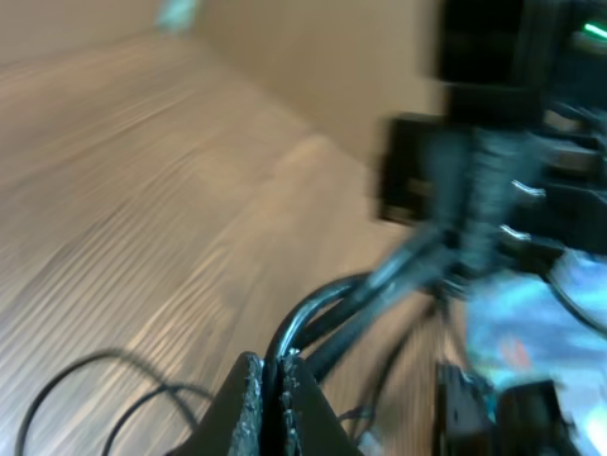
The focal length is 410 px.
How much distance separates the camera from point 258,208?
0.631 metres

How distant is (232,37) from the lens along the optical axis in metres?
0.862

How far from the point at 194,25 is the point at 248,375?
948 millimetres

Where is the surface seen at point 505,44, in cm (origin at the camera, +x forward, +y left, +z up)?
(16.8, -8.0, 7.3)

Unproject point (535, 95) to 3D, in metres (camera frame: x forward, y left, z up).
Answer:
(0.173, -0.095, 0.054)

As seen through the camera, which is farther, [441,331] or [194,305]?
[441,331]

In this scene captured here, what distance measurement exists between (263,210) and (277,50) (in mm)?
403

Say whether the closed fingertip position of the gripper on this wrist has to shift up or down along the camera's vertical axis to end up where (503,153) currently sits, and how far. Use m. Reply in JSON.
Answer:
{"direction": "up", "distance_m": 0.064}

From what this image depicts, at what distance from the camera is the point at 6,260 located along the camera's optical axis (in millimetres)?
377

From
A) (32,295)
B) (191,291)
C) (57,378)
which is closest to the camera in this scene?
(57,378)

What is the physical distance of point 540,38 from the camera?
164 millimetres

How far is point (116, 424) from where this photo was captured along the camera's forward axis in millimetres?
341

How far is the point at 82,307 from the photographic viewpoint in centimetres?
38.9

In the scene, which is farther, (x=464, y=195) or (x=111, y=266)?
(x=111, y=266)

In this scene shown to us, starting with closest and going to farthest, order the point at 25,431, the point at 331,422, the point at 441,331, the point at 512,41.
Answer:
the point at 331,422, the point at 512,41, the point at 25,431, the point at 441,331

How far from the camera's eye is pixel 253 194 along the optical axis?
25.45 inches

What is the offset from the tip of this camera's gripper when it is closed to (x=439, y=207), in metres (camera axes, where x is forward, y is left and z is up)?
(0.081, -0.064, 0.043)

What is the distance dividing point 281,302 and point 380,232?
0.307 meters

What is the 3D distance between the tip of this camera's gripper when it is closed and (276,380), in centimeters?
0.9

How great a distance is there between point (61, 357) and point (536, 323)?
1025mm

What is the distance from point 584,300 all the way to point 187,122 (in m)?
0.923

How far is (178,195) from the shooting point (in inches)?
21.96

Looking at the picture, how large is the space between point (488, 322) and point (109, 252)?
941 mm

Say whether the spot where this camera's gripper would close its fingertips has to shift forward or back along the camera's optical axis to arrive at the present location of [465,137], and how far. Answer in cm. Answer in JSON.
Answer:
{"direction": "forward", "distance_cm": 8.6}

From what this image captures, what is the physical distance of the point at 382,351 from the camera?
57.3cm

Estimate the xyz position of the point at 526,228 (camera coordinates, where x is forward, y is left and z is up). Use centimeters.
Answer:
(19.5, -10.2, 0.0)

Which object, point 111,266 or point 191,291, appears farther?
point 191,291
